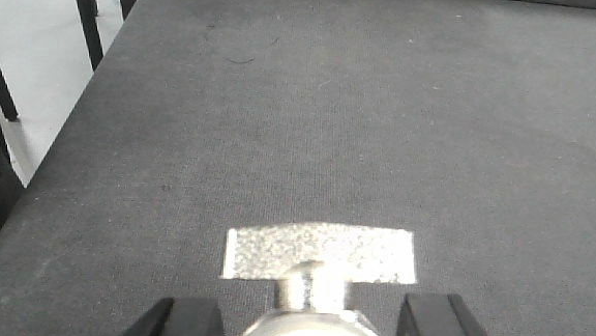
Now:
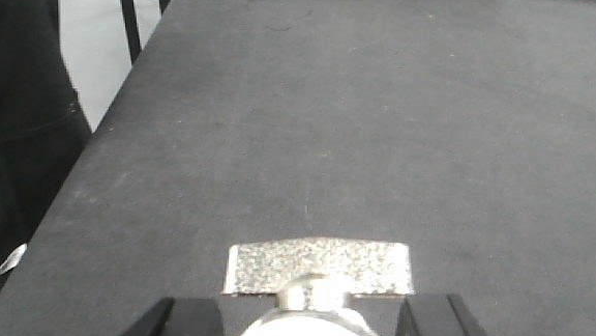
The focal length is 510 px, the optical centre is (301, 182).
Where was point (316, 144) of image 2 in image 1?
[280, 209]
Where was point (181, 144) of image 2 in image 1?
[120, 216]
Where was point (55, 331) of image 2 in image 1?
out of view
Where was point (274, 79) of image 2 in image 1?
[234, 125]
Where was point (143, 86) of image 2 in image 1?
[79, 141]
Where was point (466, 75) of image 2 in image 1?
[450, 112]
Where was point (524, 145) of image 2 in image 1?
[518, 200]
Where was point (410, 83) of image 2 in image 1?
[388, 125]
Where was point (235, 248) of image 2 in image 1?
moved
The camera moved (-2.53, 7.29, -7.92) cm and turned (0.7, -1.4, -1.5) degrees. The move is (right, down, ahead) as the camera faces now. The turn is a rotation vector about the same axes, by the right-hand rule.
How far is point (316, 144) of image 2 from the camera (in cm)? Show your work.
Match in image 1: (280, 209)
Lens distortion: small
With the camera's turn undone = (280, 209) rotated by (-0.7, 1.4, 1.5) degrees = (292, 215)
Disparity in y = 215 - 144 = 71 px
Pixels from centre = 215 - 182 = 33 px
Depth = (focal length · move down - pixels from centre · move ahead) / disparity = (510 · 7.29 - 33 · (-7.92)) / 71 = (3717.9 - (-261.36)) / 71 = 3979.26 / 71 = 56.0 cm
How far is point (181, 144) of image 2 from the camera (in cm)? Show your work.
Match in image 1: (120, 216)
Lens distortion: small
With the camera's turn undone = (120, 216) rotated by (-0.7, 1.4, 1.5) degrees = (133, 217)
Disparity in y = 217 - 144 = 73 px
Pixels from centre = 217 - 182 = 35 px
Depth = (focal length · move down - pixels from centre · move ahead) / disparity = (510 · 7.29 - 35 · (-7.92)) / 73 = (3717.9 - (-277.2)) / 73 = 3995.1 / 73 = 54.7 cm
